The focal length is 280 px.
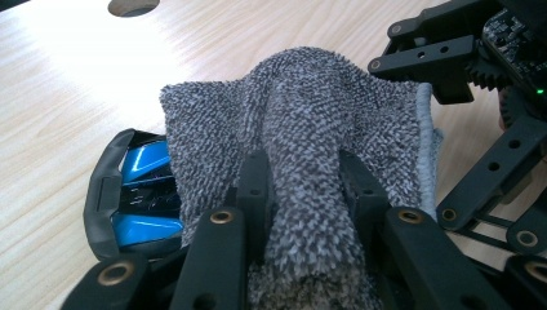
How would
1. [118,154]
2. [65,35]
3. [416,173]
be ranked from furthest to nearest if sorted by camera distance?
[65,35] → [118,154] → [416,173]

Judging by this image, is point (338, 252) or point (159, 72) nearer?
point (338, 252)

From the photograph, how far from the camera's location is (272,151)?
9.1cm

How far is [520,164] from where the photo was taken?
0.323 ft

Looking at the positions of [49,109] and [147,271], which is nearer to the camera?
[147,271]

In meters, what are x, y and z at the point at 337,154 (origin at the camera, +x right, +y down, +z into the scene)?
(0.020, 0.000, 0.089)

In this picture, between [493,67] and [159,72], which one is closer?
[493,67]

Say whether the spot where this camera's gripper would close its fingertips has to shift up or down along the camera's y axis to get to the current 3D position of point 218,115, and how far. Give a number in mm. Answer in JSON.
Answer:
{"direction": "up", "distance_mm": 26}

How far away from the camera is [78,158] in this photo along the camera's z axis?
0.577ft

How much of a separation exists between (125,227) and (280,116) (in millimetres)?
85

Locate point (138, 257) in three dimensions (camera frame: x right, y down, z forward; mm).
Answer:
(-30, 22, 61)

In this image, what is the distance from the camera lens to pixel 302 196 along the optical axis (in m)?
0.076

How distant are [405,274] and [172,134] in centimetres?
10.0

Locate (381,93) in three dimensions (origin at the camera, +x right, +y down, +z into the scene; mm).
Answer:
(44, -25, 114)

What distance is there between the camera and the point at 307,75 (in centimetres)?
10.5

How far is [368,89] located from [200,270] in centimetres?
9.4

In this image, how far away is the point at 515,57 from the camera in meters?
0.105

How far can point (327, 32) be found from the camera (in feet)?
0.807

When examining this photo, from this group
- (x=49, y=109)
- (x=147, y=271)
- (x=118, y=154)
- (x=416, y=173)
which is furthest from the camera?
(x=49, y=109)

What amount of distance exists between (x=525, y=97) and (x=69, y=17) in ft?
1.136

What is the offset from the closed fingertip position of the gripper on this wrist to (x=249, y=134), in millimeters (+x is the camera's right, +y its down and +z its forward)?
(-19, -16, 1)

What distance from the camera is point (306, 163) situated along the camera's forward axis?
0.268 ft

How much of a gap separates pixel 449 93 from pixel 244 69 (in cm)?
14.2

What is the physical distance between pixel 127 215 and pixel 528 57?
0.173m

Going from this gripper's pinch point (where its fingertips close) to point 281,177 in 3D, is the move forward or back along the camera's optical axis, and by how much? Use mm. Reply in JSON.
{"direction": "back", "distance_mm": 32}

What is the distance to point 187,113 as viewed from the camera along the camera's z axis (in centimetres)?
12.8

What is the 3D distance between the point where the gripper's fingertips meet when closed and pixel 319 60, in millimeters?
47
